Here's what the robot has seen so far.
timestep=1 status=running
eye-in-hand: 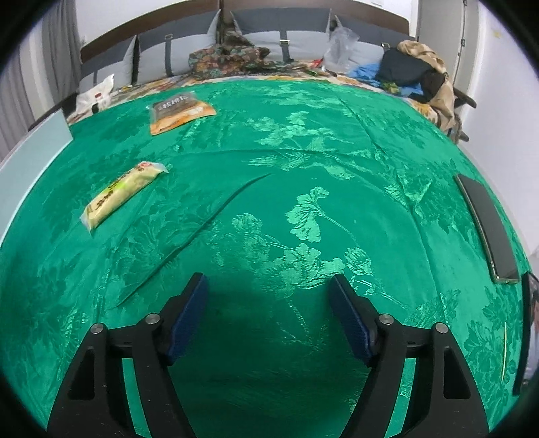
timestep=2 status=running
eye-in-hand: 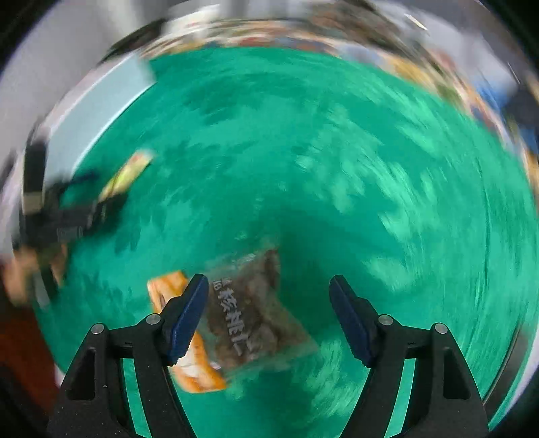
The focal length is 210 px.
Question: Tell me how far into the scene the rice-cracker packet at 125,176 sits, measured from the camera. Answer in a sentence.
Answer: The image puts the rice-cracker packet at 125,176 at a depth of 20.9 cm.

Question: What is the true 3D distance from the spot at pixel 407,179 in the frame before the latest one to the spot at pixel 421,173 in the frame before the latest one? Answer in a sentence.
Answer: The Euclidean distance from the spot at pixel 407,179 in the frame before the latest one to the spot at pixel 421,173 in the frame before the latest one measures 3.4 cm.

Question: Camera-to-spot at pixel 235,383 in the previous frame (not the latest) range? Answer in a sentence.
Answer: The spot at pixel 235,383 in the previous frame (not the latest) lies at roughly 8.5 cm from the camera.

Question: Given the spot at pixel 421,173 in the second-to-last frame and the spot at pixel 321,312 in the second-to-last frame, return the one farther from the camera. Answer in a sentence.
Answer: Between the spot at pixel 421,173 in the second-to-last frame and the spot at pixel 321,312 in the second-to-last frame, the more distant from the lens is the spot at pixel 421,173 in the second-to-last frame.

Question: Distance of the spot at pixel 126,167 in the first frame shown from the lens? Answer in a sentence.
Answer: From the lens, the spot at pixel 126,167 in the first frame shown is about 20.7 cm away.

